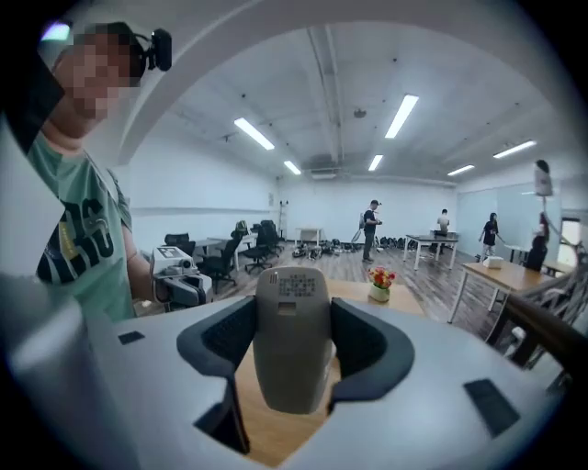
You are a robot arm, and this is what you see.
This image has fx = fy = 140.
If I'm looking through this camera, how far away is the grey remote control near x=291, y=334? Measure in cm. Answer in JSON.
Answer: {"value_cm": 8.4}
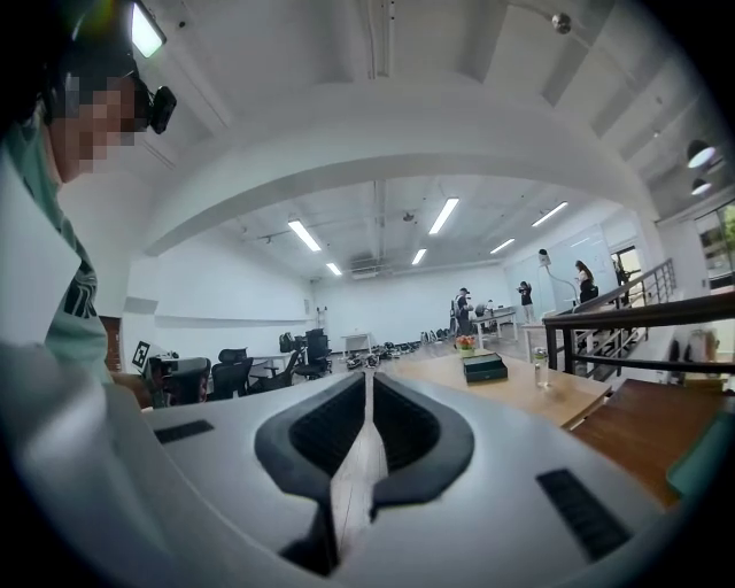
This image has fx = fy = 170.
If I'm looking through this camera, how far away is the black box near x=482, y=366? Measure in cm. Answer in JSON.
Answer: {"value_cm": 92.1}
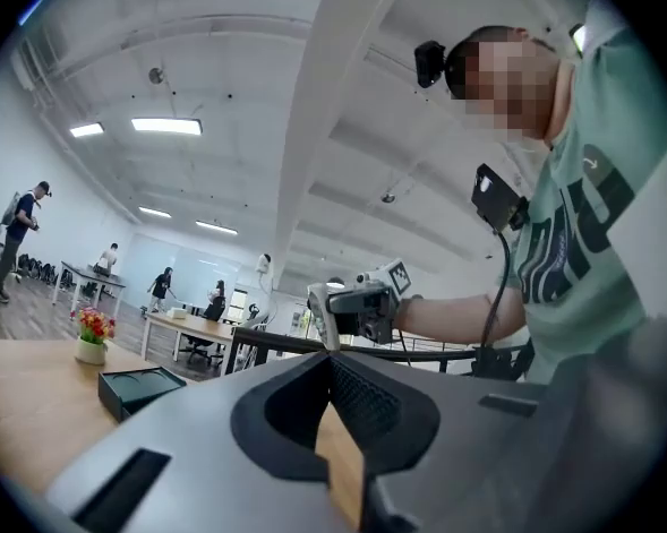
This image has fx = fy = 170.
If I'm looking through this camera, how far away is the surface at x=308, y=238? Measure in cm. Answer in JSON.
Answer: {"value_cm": 531.9}
